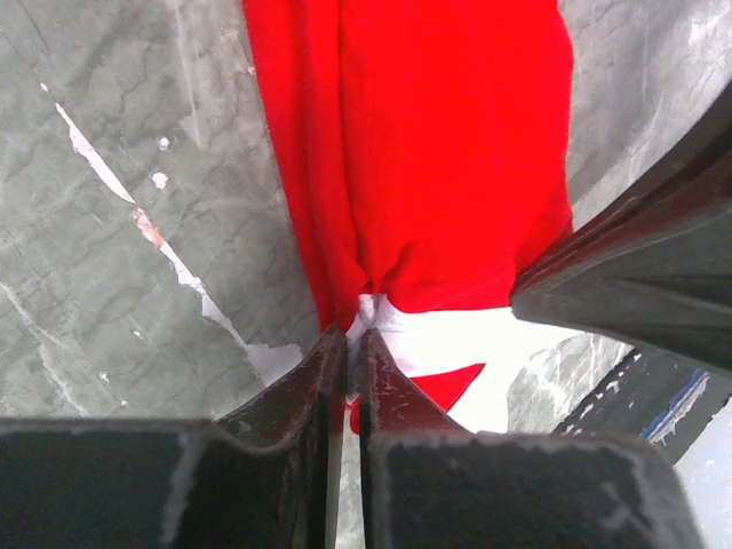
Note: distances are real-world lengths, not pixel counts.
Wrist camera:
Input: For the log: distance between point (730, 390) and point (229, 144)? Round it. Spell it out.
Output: Fifteen inches
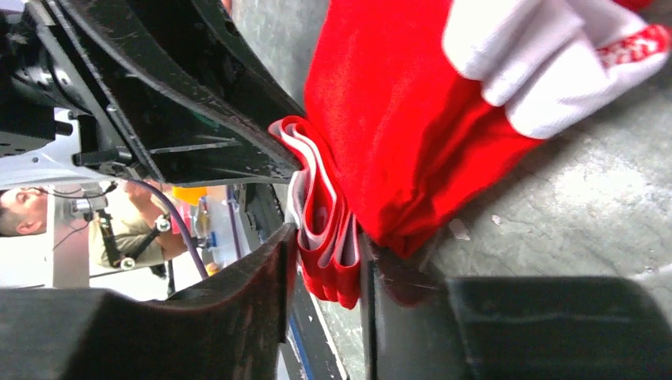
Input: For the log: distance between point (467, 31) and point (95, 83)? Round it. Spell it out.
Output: Seven inches
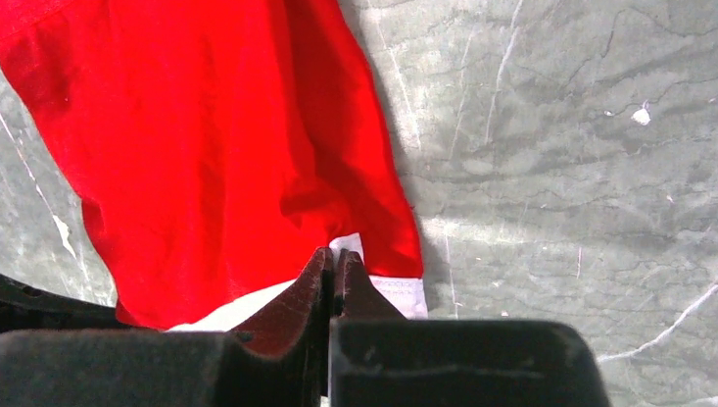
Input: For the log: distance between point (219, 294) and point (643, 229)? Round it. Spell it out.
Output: Eight inches
